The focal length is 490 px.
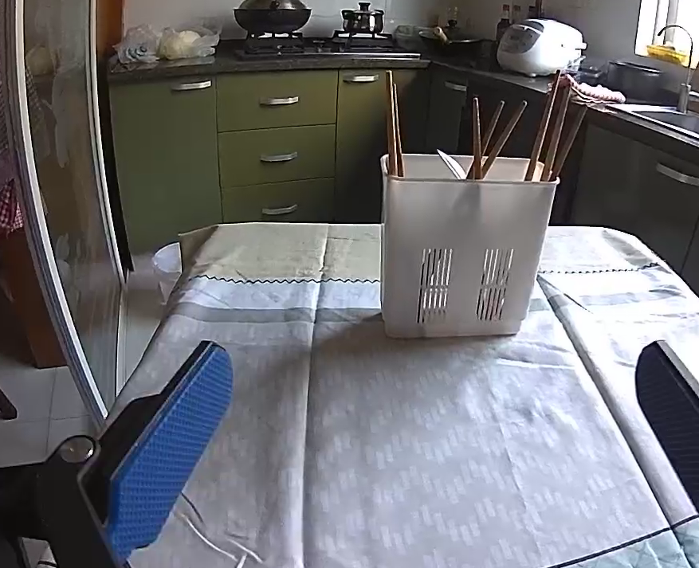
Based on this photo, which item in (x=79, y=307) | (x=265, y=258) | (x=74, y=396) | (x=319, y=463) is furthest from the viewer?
(x=74, y=396)

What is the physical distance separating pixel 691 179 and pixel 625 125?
0.235 meters

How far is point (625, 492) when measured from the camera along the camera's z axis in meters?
0.284

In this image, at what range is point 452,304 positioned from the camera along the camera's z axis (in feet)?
1.404

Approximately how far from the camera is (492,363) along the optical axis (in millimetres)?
416

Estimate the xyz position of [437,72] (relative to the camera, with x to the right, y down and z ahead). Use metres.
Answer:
(0.334, -0.830, 1.779)

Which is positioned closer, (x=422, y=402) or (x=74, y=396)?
(x=422, y=402)

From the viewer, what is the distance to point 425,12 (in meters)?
2.218

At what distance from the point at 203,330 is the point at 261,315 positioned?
0.059 metres

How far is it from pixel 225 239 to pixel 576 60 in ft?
5.050

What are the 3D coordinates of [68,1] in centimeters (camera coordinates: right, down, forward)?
(-74.6, -65.1, 93.3)

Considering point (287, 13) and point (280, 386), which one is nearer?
point (280, 386)

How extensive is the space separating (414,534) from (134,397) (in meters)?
0.241

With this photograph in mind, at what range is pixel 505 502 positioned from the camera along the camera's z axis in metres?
0.294

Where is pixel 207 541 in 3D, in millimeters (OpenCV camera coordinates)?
(-94, 163, 271)

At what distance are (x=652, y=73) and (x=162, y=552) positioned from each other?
1.765m

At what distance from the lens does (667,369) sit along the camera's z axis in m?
0.089

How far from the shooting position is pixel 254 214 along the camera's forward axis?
1.938 meters

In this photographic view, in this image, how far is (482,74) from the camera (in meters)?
1.527

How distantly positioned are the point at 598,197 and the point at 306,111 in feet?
3.657

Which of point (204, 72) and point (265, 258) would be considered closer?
point (265, 258)

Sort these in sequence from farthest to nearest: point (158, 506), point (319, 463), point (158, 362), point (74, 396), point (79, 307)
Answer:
point (74, 396) → point (79, 307) → point (158, 362) → point (319, 463) → point (158, 506)

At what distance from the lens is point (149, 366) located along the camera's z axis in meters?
0.404
